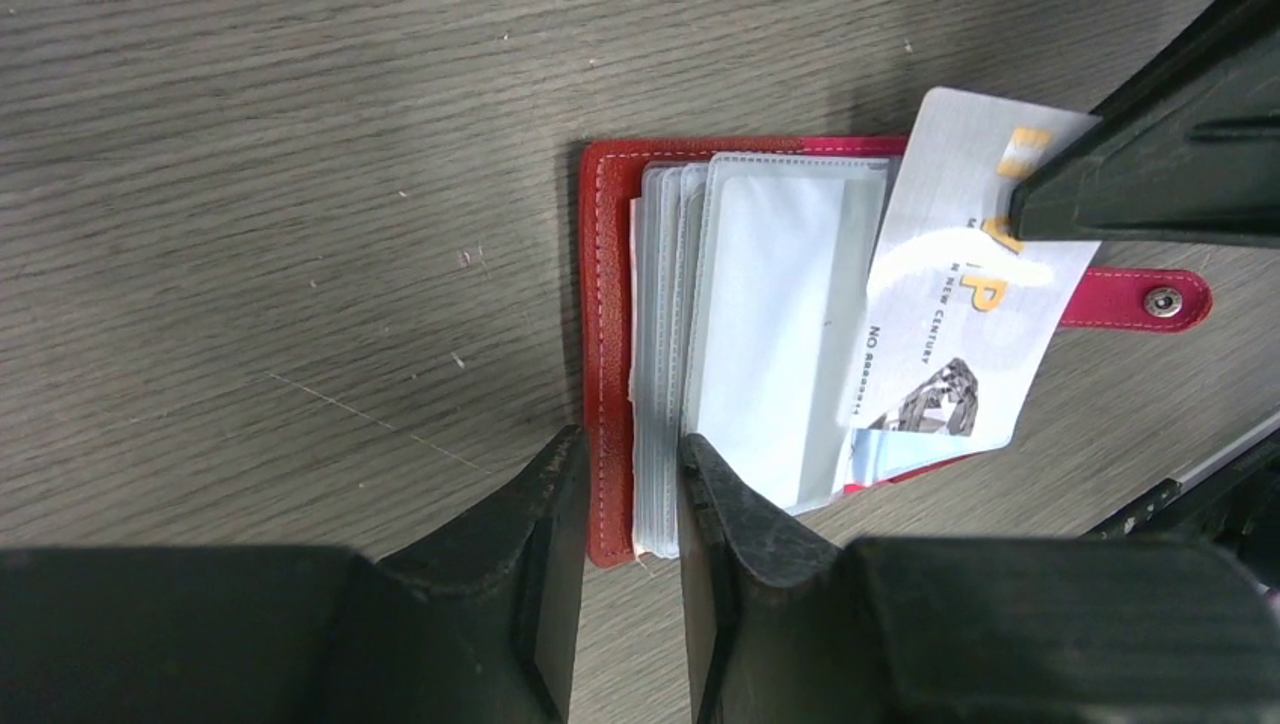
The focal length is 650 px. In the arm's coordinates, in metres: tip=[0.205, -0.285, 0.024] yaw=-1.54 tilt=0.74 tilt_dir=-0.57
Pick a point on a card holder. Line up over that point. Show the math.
Card holder: at (609, 302)
Where the gripper would land: (615, 433)
Error right in the picture ≈ -0.002 m
Error up in the picture ≈ 0.032 m
Picture right, in the arm's axes = (cos(yaw), sin(yaw)) = (cos(-1.54), sin(-1.54)) = (0.031, -1.000)
Picture up, in the arm's axes = (-sin(yaw), cos(yaw)) = (1.000, 0.031)
Move = error right × picture right + error up × picture up = -0.002 × (0.031, -1.000) + 0.032 × (1.000, 0.031) = (0.032, 0.003) m
Target = tip + move = (0.205, -0.285) + (0.032, 0.003) = (0.237, -0.282) m
Distance to move = √(0.032² + 0.003²) = 0.032 m
Lined up before the move (within 0.02 m)? 0.032 ≥ 0.02, so no
